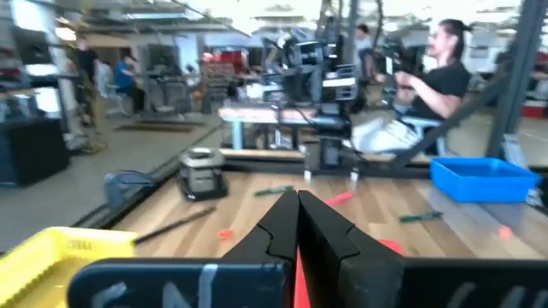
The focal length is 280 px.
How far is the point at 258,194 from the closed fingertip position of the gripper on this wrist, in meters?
0.455

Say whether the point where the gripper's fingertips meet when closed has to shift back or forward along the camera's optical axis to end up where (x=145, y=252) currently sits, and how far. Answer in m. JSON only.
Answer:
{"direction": "forward", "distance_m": 0.273}

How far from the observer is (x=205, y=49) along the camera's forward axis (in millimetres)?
4775

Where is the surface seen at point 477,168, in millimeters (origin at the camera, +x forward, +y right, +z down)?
(593, 435, 26)

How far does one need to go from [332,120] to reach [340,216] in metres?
0.541

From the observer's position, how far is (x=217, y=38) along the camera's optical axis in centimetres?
474.5

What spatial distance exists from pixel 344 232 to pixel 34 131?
354.2 cm

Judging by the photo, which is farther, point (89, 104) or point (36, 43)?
point (89, 104)

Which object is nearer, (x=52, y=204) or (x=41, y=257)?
(x=41, y=257)

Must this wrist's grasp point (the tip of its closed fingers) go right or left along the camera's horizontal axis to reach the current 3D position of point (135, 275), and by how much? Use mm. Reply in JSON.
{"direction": "left", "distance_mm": 27}

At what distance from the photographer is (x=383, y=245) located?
0.209 ft

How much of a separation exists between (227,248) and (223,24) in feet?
16.315

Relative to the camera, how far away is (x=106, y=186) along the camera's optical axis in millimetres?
543

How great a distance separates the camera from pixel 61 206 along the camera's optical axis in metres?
2.274

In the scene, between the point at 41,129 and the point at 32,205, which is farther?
the point at 41,129

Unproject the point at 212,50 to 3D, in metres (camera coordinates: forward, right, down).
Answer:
(4.812, -1.098, -1.836)

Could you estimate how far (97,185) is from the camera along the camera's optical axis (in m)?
2.680

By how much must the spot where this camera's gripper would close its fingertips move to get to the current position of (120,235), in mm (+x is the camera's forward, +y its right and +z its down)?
(218, -195, 76)

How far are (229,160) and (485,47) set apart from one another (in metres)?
4.477

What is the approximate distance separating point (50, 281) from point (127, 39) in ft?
17.206

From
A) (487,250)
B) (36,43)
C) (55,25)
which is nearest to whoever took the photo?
(487,250)

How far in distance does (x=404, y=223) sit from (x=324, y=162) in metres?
0.245

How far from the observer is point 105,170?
3045 mm

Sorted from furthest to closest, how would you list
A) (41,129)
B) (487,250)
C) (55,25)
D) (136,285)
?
(55,25)
(41,129)
(487,250)
(136,285)

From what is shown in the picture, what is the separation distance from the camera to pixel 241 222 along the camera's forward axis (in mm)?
460

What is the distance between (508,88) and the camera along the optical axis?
0.553 metres

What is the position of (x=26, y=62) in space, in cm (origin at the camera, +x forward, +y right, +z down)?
(309.8, -280.9, -105.6)
